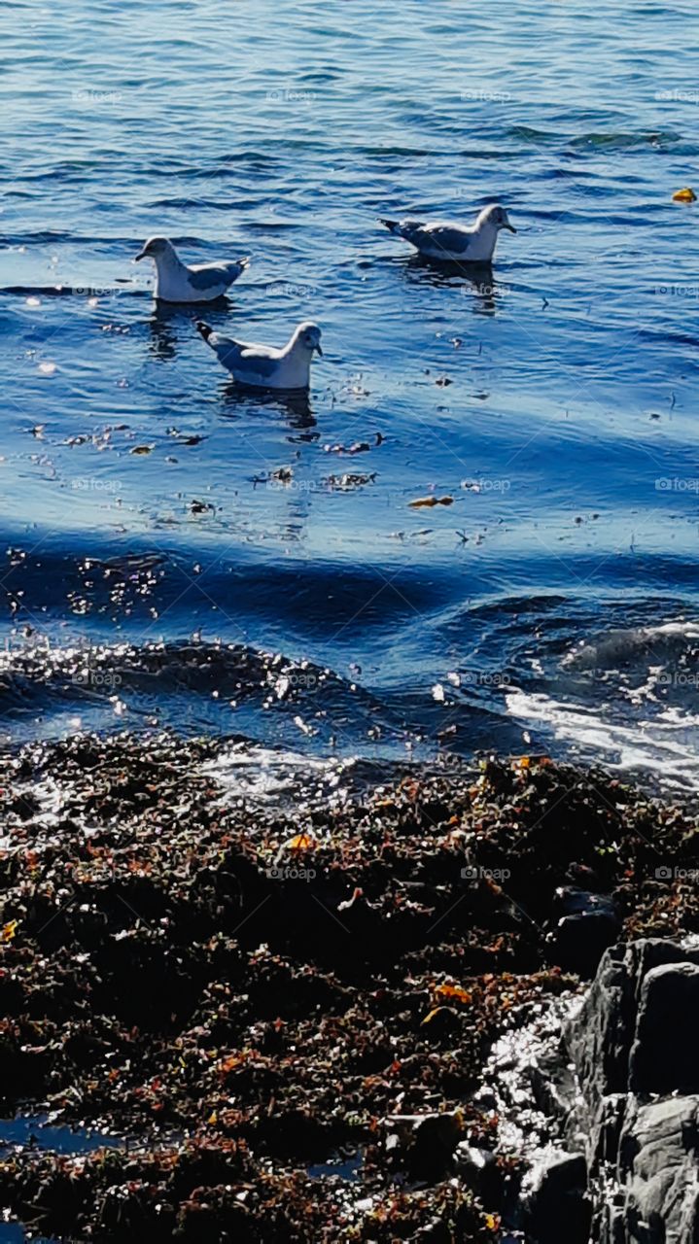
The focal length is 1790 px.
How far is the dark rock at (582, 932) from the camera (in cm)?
694.1
